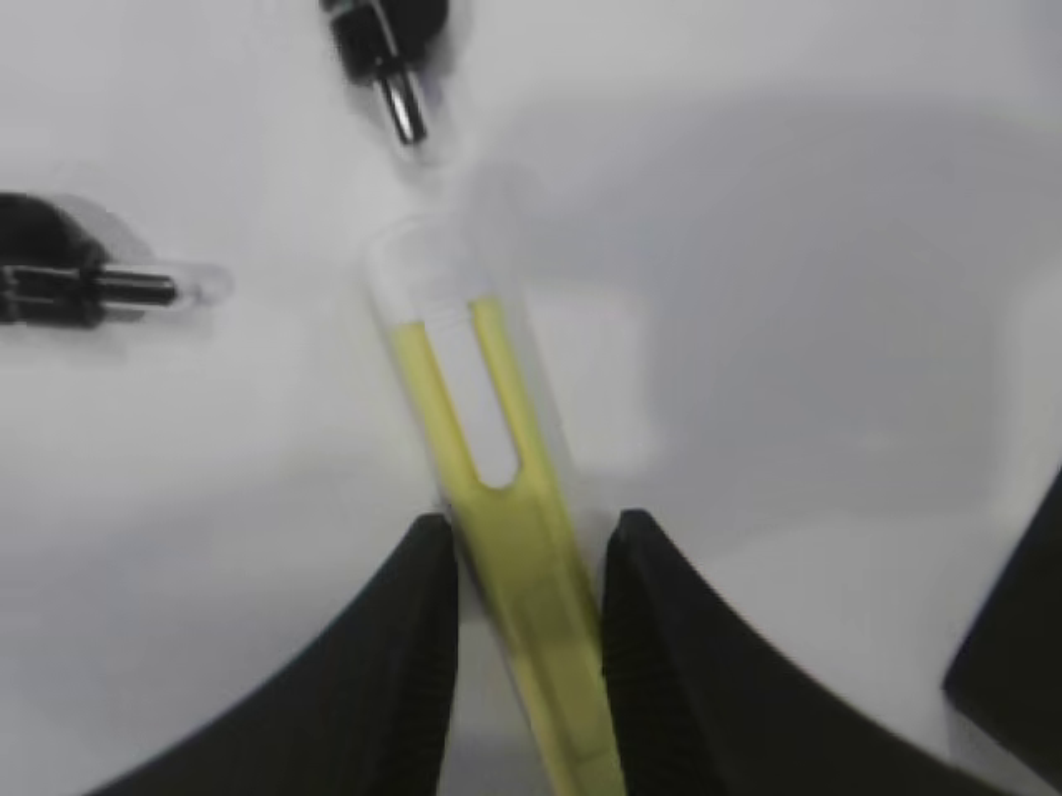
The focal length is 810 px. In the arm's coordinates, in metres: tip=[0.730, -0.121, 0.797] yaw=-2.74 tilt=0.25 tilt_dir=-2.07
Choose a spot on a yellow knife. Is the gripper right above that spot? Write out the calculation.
Yellow knife: at (506, 549)
Where the gripper would land: (526, 537)
Gap right in the image ≈ -0.004 m
Gap up in the image ≈ -0.001 m
Image right, in the arm's axes = (cos(yaw), sin(yaw)) = (cos(-2.74), sin(-2.74)) = (-0.920, -0.391)
Image up, in the arm's axes = (-sin(yaw), cos(yaw)) = (0.391, -0.920)
Move = gap right × image right + gap up × image up = -0.004 × (-0.920, -0.391) + (-0.001) × (0.391, -0.920) = (0.003, 0.002) m
Goal = tip + move = (0.730, -0.121) + (0.003, 0.002) = (0.733, -0.119) m
Length of the move = √(0.003² + 0.002²) = 0.004 m
Lined up (within 0.02 m)? 0.004 < 0.02, so yes
